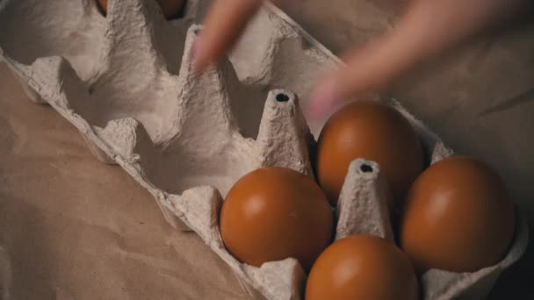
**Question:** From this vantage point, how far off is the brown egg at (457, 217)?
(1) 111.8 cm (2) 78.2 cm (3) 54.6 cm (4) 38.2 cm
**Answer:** 4

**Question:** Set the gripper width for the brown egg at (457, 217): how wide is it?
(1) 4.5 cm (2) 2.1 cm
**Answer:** 1

